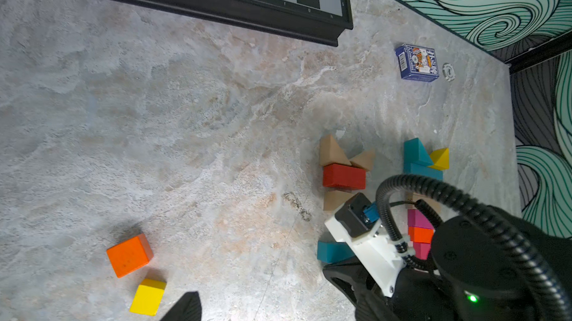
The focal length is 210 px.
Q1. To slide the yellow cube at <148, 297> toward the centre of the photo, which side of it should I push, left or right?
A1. left

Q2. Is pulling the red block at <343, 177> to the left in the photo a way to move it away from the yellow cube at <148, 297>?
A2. no

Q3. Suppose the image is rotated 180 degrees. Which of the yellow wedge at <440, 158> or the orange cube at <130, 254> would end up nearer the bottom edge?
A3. the yellow wedge

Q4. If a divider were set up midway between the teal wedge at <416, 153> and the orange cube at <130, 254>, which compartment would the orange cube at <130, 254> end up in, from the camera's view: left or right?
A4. left

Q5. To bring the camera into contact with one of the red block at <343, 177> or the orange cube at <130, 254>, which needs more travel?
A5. the red block

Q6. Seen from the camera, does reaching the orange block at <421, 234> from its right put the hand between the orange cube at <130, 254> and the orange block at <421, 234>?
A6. no

